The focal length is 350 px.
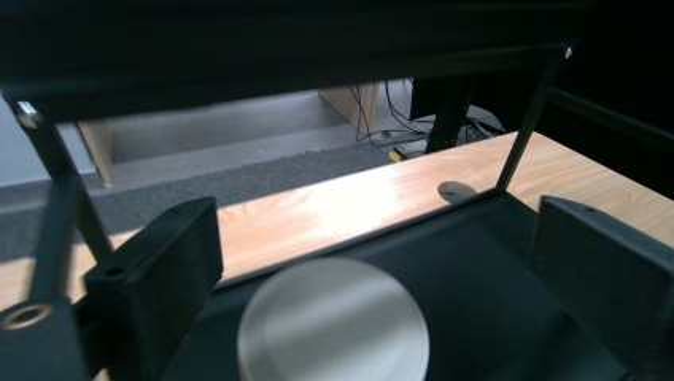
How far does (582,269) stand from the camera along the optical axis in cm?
8.1

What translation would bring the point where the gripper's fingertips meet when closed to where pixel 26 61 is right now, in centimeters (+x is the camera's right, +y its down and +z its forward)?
(-12.5, -5.6, 1.4)

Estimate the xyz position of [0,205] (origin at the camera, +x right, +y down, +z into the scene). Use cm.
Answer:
(-120.0, 5.1, 122.5)

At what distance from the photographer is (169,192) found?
1420mm

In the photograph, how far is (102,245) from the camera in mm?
257

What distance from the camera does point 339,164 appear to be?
1695 millimetres

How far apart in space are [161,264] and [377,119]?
206.2 cm

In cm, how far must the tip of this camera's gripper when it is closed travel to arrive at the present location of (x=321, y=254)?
19.9

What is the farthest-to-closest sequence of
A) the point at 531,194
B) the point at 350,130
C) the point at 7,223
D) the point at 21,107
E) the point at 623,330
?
the point at 350,130 → the point at 7,223 → the point at 531,194 → the point at 21,107 → the point at 623,330

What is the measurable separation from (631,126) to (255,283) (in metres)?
0.320

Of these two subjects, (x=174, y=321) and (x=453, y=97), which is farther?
(x=453, y=97)

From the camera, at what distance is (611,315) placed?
0.074 meters

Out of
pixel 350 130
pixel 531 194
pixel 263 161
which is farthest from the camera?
pixel 350 130

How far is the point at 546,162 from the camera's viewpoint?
0.488 metres

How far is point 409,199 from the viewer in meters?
0.393

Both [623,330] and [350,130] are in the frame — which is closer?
[623,330]

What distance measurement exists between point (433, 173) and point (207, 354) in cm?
32.3

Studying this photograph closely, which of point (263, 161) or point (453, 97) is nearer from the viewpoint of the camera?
point (453, 97)

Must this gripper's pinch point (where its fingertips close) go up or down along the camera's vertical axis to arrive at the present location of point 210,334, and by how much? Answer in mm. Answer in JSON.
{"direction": "down", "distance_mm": 94}

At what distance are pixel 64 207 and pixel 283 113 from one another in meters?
1.999

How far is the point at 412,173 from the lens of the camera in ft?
1.431

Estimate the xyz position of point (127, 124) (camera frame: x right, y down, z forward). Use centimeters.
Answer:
(-113.9, -36.3, 186.9)

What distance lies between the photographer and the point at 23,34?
122 millimetres

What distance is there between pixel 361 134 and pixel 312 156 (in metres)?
0.370

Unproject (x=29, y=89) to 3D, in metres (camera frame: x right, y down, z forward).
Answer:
(-0.119, -0.039, 0.133)

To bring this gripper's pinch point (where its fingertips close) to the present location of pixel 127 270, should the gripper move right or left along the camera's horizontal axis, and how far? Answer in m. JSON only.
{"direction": "left", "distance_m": 0.046}

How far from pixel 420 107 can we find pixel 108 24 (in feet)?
4.168
